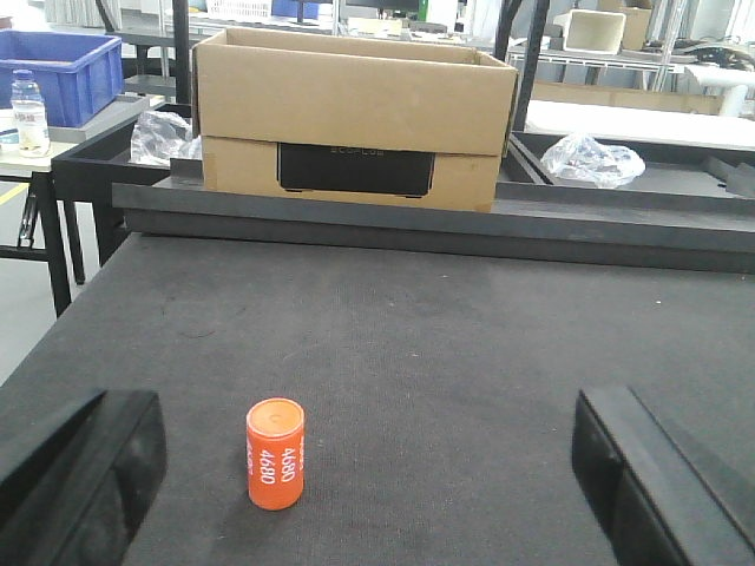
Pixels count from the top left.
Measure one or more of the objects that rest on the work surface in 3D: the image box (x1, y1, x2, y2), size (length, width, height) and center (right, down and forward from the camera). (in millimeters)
orange bottle: [247, 397, 304, 511], [44, 43, 81], [-84, 144, 486] mm

